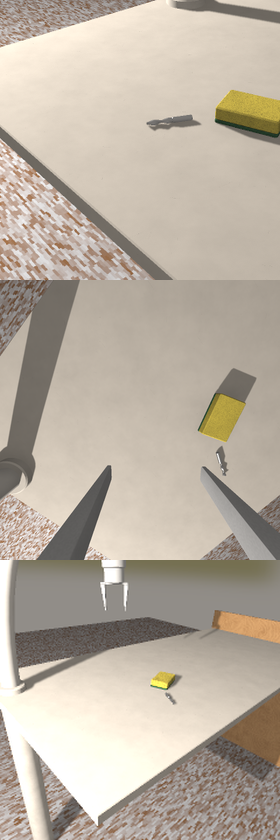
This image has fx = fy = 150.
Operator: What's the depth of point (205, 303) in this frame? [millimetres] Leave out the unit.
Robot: 305
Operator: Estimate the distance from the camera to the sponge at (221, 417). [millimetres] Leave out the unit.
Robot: 329
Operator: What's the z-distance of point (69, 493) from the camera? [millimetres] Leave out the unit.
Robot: 389
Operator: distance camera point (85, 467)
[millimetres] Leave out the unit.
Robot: 375
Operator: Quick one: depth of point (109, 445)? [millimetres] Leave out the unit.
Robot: 364
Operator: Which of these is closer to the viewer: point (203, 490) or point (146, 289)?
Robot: point (146, 289)
